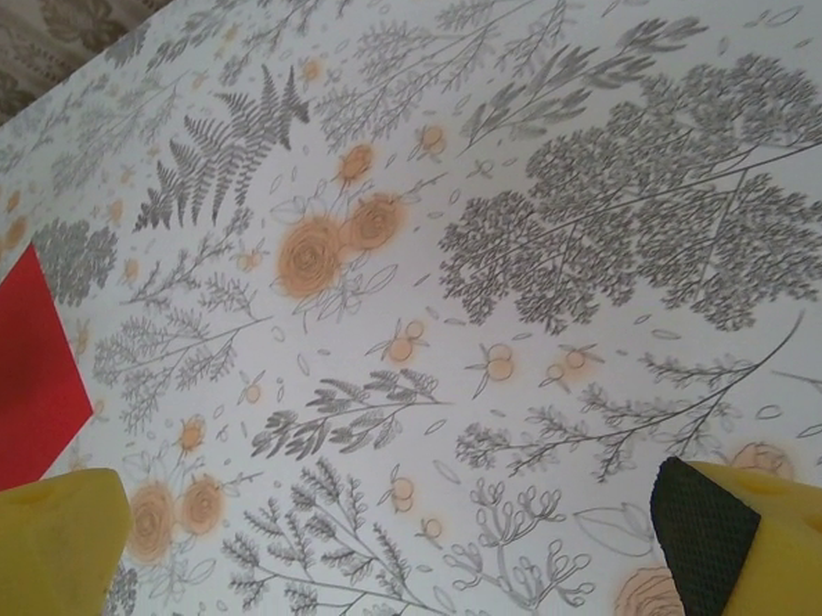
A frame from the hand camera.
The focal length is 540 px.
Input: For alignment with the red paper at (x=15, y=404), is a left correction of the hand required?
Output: Yes.
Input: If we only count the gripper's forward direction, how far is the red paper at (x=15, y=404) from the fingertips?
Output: ~25.4 centimeters.
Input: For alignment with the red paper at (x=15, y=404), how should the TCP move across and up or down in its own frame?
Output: 27.5 centimeters to the left / 17.7 centimeters down.
